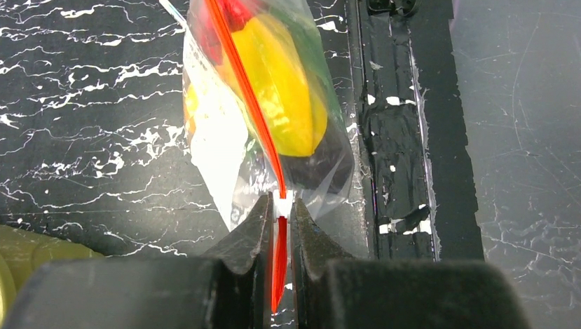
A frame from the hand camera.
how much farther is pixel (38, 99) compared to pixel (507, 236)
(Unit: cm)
7.1 cm.
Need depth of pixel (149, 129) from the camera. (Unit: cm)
40.3 cm.
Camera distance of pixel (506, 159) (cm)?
37.1 cm.
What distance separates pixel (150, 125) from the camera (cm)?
40.5 cm.
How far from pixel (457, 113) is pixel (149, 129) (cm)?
40.1 cm.
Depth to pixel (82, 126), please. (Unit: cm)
41.0 cm.
